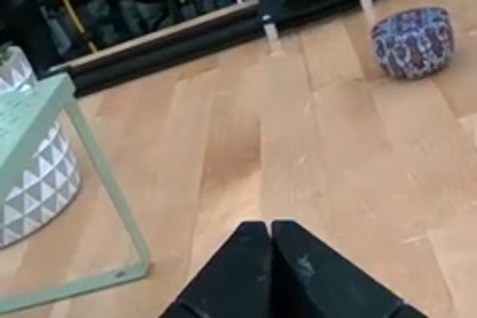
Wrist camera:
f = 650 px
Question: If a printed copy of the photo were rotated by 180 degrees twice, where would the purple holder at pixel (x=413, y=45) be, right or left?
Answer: Right

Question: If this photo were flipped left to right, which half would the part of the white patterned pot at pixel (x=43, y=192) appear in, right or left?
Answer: Right

